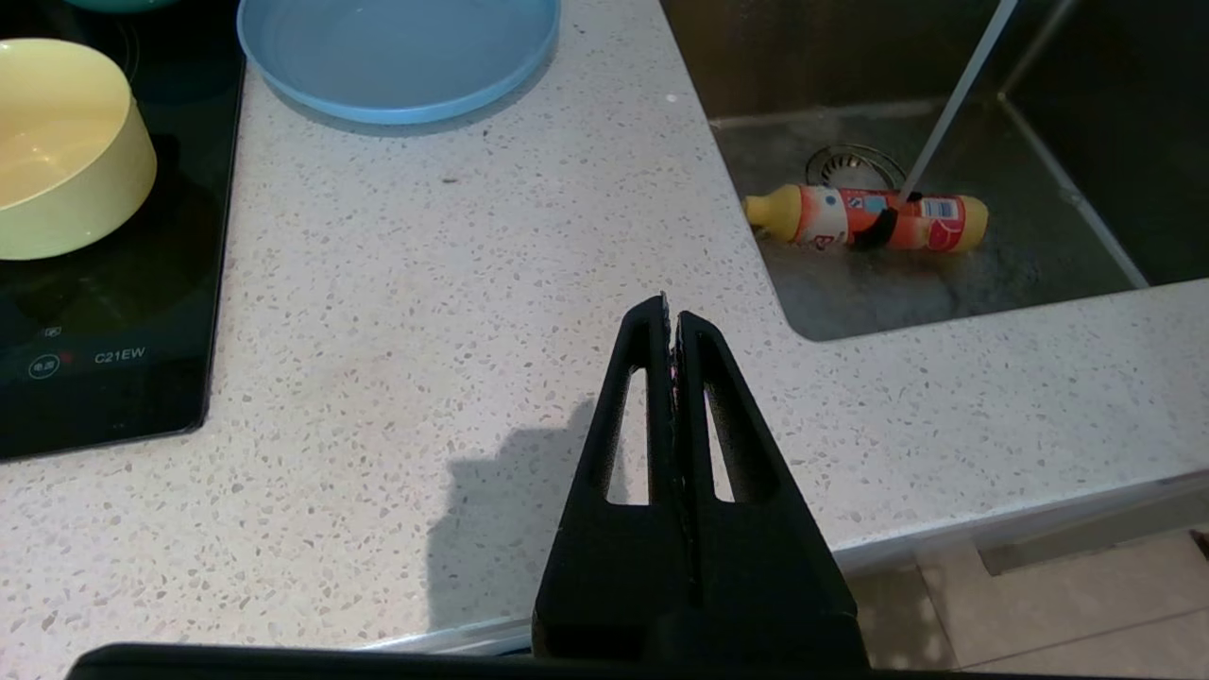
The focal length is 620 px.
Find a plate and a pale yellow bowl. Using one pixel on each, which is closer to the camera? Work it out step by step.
Plate: pixel (388, 62), depth ≈ 38.3 cm
Pale yellow bowl: pixel (90, 185), depth ≈ 27.7 cm
Depths: 27.7 < 38.3
Closer to the camera: pale yellow bowl
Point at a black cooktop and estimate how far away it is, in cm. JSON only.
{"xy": [110, 305], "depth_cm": 28.7}
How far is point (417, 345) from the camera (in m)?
0.290
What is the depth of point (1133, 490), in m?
0.295
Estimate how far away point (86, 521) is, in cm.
24.2
